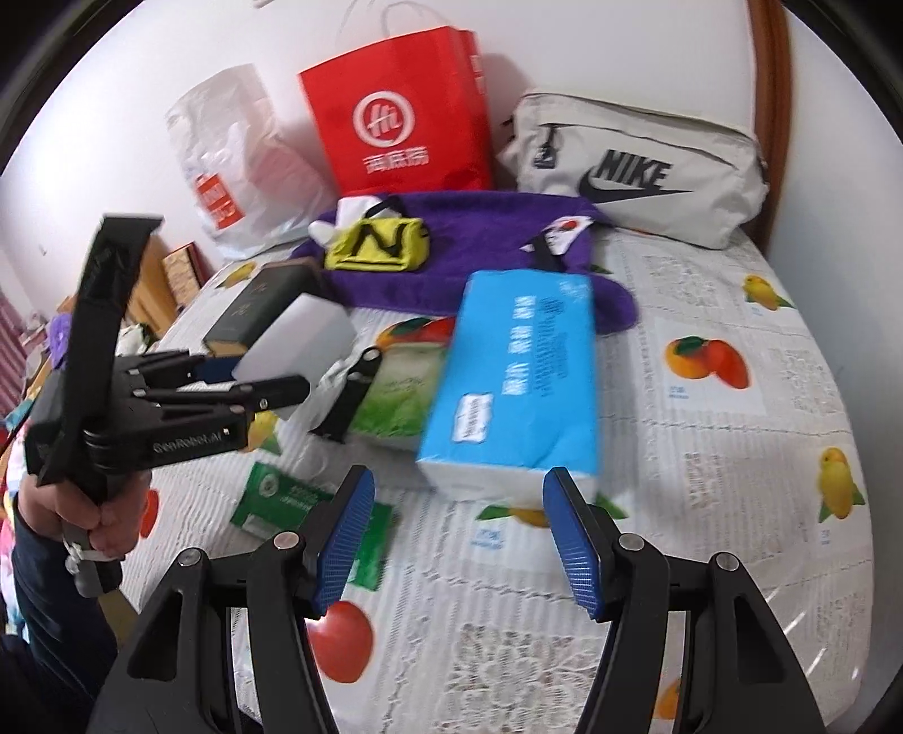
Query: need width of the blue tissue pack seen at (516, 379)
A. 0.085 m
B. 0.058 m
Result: A.
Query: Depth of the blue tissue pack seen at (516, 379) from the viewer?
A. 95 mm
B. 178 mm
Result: B.
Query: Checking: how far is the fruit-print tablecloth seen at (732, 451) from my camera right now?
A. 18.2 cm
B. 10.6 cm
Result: A.
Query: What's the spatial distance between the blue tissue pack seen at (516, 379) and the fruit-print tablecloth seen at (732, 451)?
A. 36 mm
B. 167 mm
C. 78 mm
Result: B.
